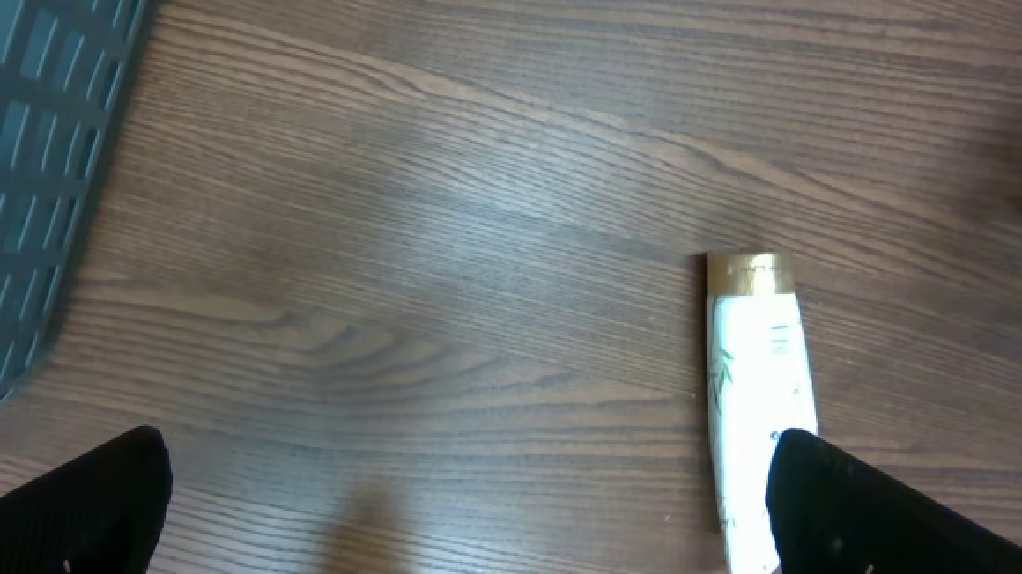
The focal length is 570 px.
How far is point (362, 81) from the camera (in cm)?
34.2
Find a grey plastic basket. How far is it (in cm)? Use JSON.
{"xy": [25, 13], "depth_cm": 20.2}
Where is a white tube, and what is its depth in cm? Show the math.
Position in the image: (762, 391)
Edge pixels: (708, 414), (814, 411)
Span in the image = sqrt((814 - 708)^2 + (414 - 411)^2) = 106 px
Actual span ≈ 6.1 cm
Depth = focal length * actual span / span in the image = 570 * 6.1 / 106 = 32.8 cm
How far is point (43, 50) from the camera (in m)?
0.219
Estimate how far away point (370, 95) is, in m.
0.343
